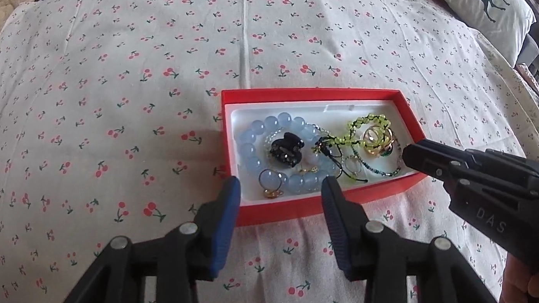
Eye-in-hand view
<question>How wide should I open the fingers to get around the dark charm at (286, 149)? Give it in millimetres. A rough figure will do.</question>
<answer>22</answer>
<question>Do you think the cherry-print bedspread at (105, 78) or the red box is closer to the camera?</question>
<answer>red box</answer>
